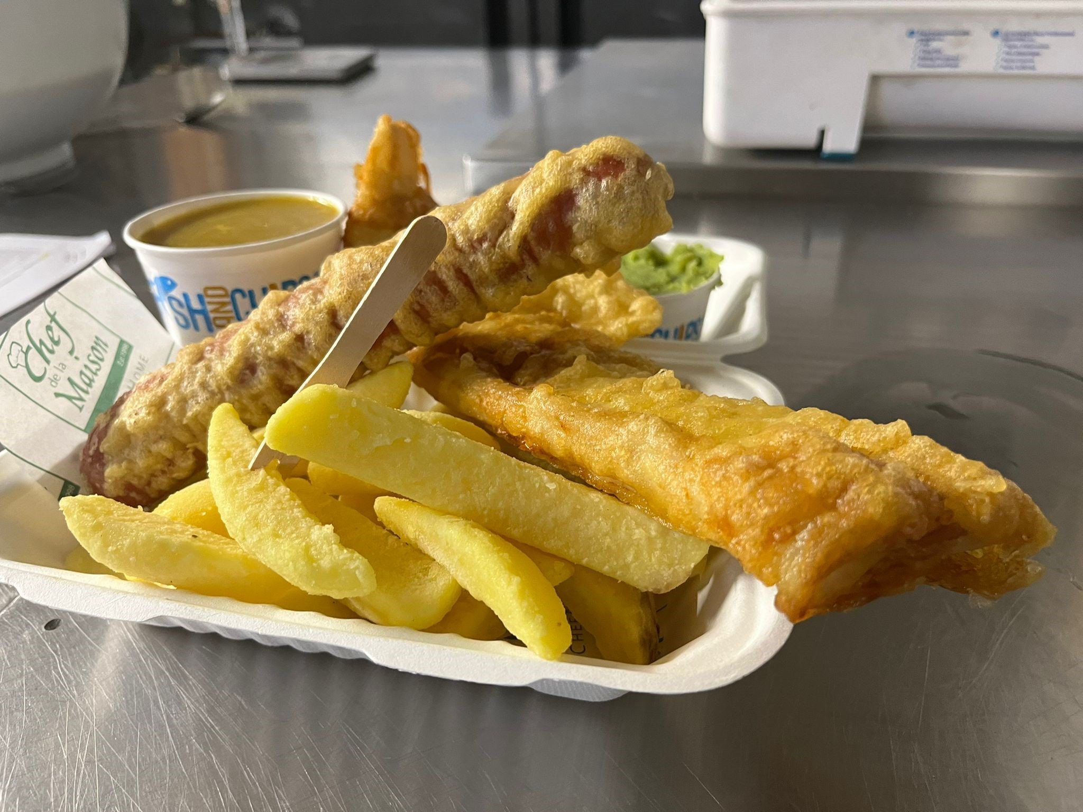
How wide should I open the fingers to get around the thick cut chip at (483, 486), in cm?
1.9 centimetres

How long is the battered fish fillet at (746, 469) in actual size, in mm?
166 millimetres

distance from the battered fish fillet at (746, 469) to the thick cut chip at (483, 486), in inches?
2.7 inches

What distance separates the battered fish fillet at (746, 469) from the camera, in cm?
23.8 centimetres

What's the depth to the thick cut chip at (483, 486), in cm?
25.6 centimetres

